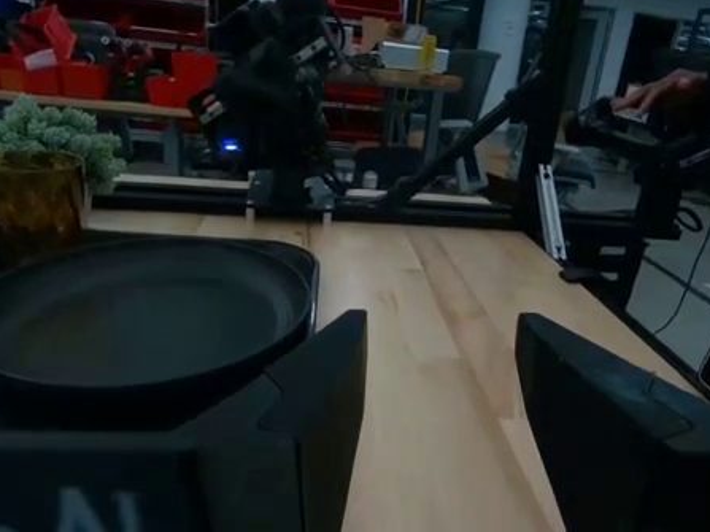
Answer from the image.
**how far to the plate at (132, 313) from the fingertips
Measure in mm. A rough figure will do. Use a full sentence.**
From the fingertips, the distance to the plate at (132, 313) comes to 405 mm.

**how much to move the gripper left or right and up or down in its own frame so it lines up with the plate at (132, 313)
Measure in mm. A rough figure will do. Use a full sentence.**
To center the plate at (132, 313) on the tool axis, the gripper moves 242 mm to the left and 142 mm down.

